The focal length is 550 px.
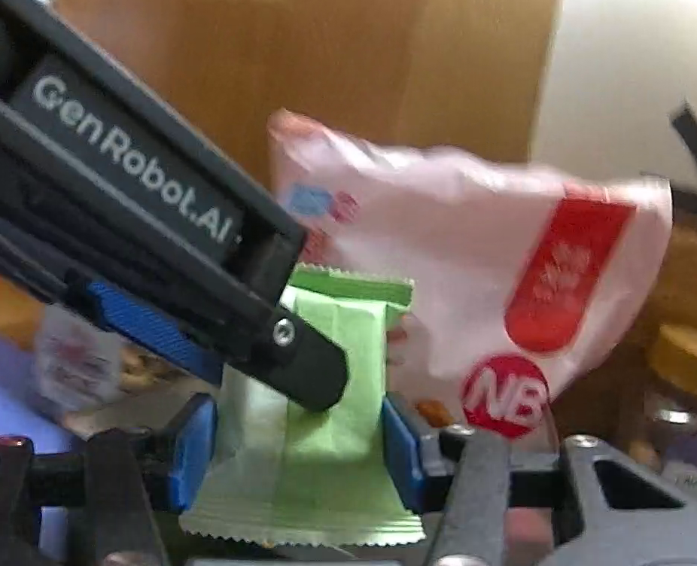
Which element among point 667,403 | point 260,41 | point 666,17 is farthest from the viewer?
point 260,41

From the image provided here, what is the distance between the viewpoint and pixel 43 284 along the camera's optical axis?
148 mm

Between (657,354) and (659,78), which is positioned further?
(659,78)

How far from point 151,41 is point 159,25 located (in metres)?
0.014

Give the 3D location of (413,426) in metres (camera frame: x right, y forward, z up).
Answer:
(0.014, 0.113, -0.029)

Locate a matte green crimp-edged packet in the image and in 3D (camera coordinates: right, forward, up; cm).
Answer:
(310, 452), at (-0.8, 12.8, -4.0)

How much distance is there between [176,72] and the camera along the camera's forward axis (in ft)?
1.261

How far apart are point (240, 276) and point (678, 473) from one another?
0.800ft

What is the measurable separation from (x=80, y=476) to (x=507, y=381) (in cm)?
22.1

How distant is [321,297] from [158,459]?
0.242ft

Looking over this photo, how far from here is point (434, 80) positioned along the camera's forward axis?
33.8 cm

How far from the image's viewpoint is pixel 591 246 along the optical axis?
275 mm

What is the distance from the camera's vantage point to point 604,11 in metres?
0.307

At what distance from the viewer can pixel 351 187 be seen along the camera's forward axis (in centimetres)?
30.4

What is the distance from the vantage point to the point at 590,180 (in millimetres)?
325

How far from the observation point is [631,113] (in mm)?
313

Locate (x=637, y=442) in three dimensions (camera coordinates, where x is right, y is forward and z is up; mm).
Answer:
(147, 247, -80)

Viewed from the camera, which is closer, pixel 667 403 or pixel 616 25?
pixel 667 403
